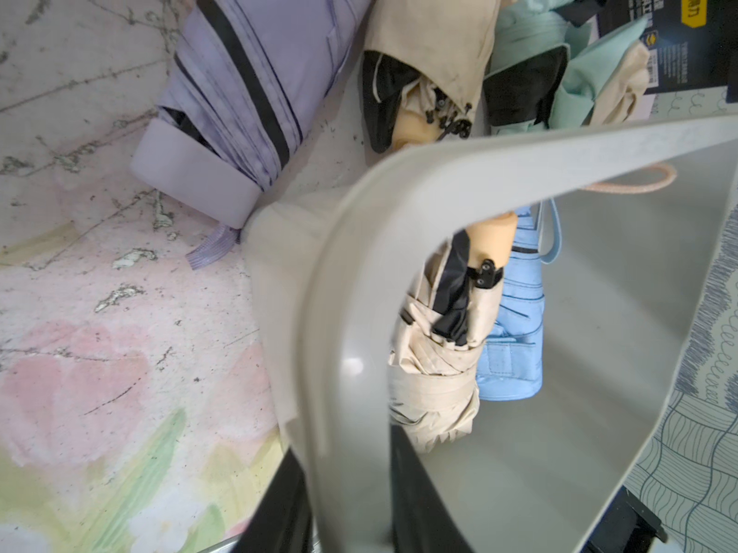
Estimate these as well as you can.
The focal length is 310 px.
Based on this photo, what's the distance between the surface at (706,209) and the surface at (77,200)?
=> Roughly 35.3 cm.
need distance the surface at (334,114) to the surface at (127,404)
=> Roughly 19.3 cm.
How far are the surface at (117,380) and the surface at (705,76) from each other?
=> Roughly 55.3 cm.
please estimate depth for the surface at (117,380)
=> Roughly 15.3 cm.
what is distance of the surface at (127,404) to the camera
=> Roughly 15.9 cm.
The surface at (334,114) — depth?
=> Roughly 18.9 cm.
